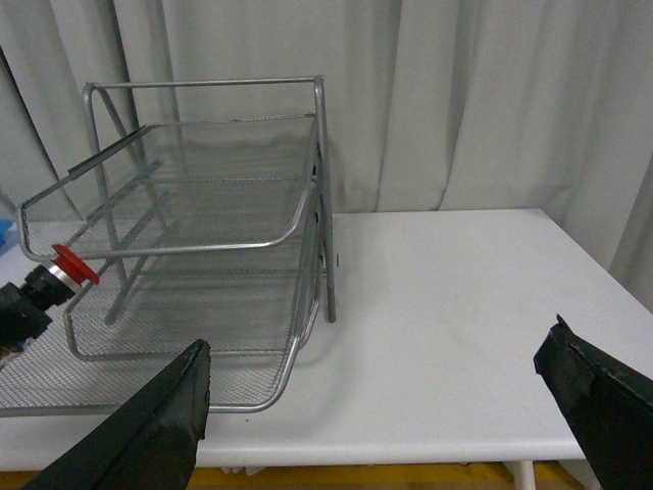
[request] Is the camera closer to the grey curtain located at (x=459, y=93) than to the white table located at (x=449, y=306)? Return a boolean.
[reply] false
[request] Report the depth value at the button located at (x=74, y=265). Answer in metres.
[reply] I'd estimate 0.293 m.
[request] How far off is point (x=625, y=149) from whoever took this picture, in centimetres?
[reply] I'd estimate 61.7 cm.
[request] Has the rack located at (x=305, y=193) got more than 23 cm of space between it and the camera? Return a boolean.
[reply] true
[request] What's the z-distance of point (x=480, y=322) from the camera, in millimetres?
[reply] About 498 mm.
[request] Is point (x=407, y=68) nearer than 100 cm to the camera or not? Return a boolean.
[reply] true
